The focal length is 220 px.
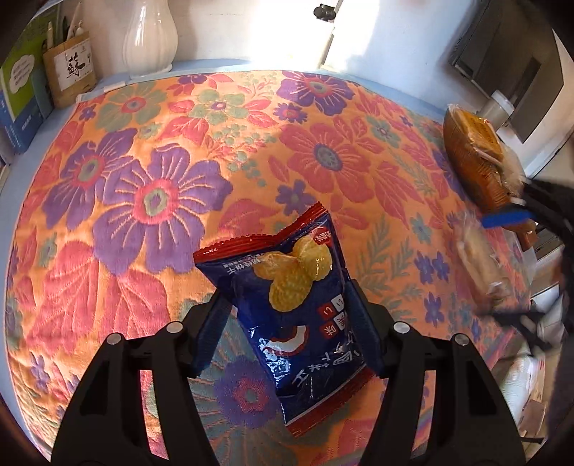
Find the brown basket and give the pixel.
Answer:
[470,168]

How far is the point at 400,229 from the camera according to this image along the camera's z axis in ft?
0.604

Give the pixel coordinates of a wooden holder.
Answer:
(70,71)

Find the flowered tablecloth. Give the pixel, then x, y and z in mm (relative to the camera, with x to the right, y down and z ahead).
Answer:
(143, 186), at (-110, -34, 143)

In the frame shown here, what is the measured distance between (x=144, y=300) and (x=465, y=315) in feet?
0.894

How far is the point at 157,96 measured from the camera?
0.197 meters

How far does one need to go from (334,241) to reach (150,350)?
9.7cm

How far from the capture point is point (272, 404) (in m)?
0.098

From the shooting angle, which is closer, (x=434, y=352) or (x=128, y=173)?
(x=434, y=352)

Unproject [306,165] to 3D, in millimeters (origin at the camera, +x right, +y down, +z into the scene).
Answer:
(17, -57, 191)

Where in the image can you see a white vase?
(149, 36)

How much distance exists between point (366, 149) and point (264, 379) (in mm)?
239

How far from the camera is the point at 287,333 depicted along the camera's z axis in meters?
0.093

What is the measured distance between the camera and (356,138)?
0.234m

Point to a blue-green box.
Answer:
(18, 89)

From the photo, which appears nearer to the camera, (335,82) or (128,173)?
(128,173)

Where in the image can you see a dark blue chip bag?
(287,322)

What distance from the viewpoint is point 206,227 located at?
14.1cm

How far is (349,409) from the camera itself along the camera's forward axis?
4.06 inches

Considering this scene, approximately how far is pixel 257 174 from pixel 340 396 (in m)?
0.164

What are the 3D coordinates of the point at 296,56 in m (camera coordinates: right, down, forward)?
(0.017, -0.294, 0.291)

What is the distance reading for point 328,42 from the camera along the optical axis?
25.8cm
